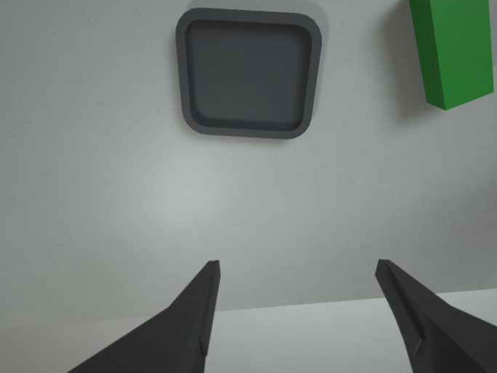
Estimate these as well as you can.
Is the arm lined up on the tray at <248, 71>, give or take 37 millimetres?
(A) Yes
(B) No

B

Please give the horizontal and the vertical move that line up the jaws with the block.
(A) right by 129 millimetres; up by 71 millimetres
(B) right by 129 millimetres; down by 71 millimetres
(C) left by 129 millimetres; up by 71 millimetres
(D) left by 129 millimetres; down by 71 millimetres

A

In the gripper frame, how far must I translate up or down so I'm aligned with the spot at <100, 297>?
(A) down by 268 millimetres
(B) up by 268 millimetres

A

pointing at the spot at <341, 70>: required horizontal and vertical move
(A) left by 59 millimetres; down by 47 millimetres
(B) left by 59 millimetres; up by 47 millimetres
(C) right by 59 millimetres; down by 47 millimetres
(D) right by 59 millimetres; up by 47 millimetres

D

